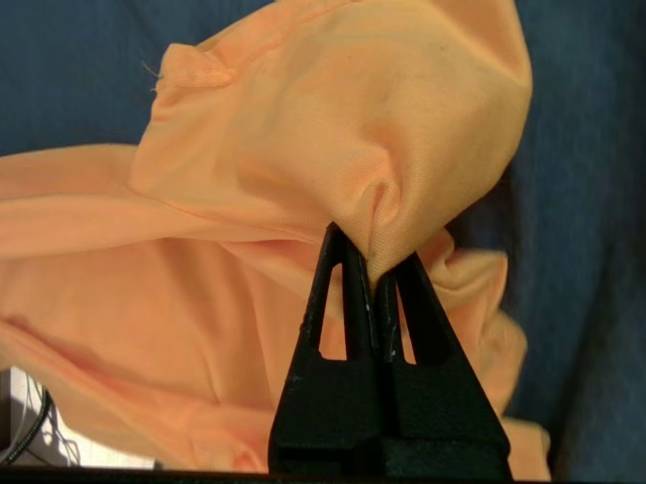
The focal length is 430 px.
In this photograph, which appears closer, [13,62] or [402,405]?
[402,405]

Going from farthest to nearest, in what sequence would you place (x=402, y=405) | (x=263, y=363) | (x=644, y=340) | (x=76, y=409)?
(x=76, y=409)
(x=263, y=363)
(x=644, y=340)
(x=402, y=405)

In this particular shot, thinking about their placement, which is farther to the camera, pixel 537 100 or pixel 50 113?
pixel 50 113

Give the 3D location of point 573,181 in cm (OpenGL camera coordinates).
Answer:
(8.6, 2.1, -14.8)

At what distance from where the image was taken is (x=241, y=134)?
0.498 feet

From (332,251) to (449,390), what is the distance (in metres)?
0.047

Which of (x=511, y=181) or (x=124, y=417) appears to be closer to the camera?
(x=511, y=181)

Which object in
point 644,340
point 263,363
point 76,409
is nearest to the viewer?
point 644,340

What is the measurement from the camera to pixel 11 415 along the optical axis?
1393 mm

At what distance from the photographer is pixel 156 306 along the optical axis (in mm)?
232

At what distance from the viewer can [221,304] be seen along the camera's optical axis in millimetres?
209

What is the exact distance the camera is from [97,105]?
22.9cm

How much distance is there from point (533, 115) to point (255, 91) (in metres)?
0.098

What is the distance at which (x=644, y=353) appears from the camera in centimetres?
13.1

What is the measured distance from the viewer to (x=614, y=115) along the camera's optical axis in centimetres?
13.8

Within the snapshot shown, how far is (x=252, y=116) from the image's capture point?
0.150m

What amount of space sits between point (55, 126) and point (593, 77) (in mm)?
262

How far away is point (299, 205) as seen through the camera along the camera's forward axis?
13.7 centimetres

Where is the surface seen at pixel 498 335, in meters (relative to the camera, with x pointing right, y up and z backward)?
(0.062, -0.033, -0.153)

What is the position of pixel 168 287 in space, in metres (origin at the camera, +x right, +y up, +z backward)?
(-0.079, -0.023, -0.222)

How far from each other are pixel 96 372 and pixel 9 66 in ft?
0.622

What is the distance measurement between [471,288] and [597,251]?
0.151ft

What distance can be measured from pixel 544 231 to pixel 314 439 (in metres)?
0.123
